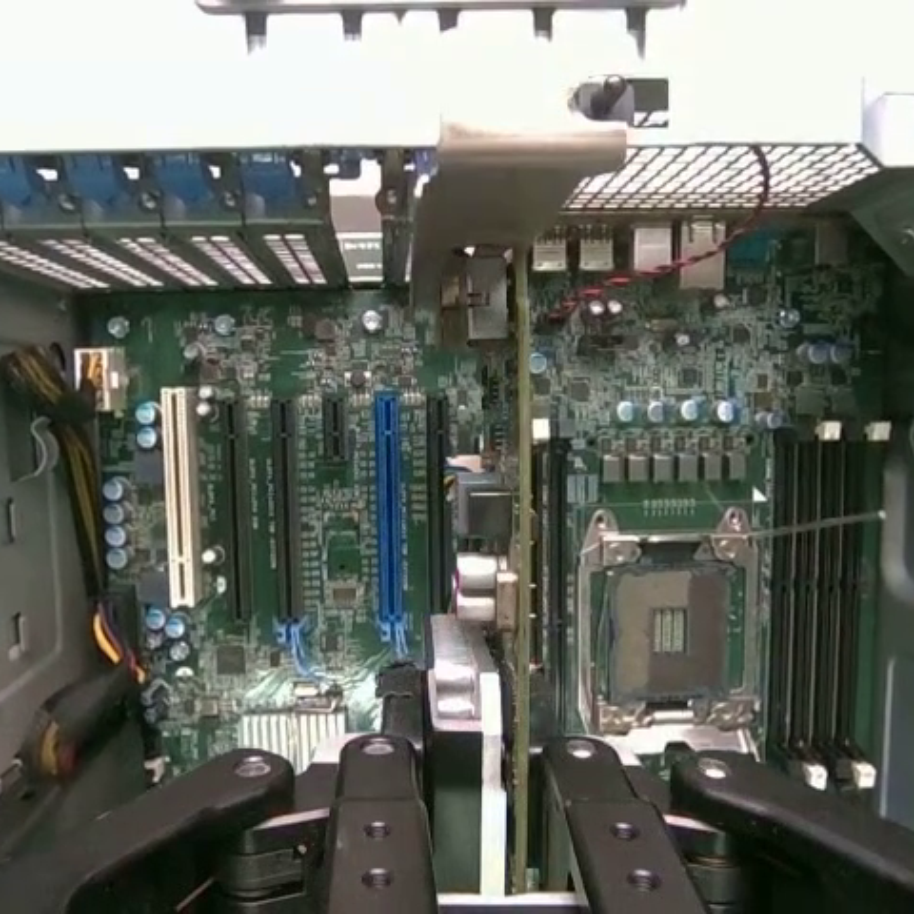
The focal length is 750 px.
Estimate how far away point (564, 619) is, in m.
0.310
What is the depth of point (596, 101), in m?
0.150
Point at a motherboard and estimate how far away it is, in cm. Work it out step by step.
Position in the image: (309, 461)
Endpoints: (106, 499), (873, 496)
Apparent size = sqrt((873 - 106)^2 + (499 - 496)^2) = 767 px
Physical size: about 31.5 cm
Distance from the camera = focal length * physical size / apparent size = 750 * 31.5 / 767 = 30.8 cm
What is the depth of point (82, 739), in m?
0.245
